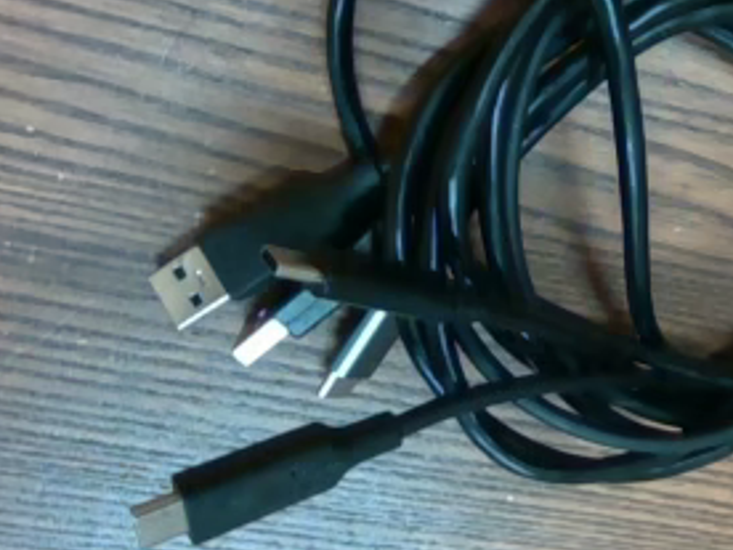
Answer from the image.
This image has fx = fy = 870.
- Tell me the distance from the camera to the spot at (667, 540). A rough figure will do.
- 200 mm
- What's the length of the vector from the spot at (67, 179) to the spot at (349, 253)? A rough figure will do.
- 63 mm
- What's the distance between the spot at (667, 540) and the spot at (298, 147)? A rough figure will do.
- 127 mm
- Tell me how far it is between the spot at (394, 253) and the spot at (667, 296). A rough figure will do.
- 66 mm
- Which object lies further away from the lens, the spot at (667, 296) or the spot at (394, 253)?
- The spot at (667, 296)
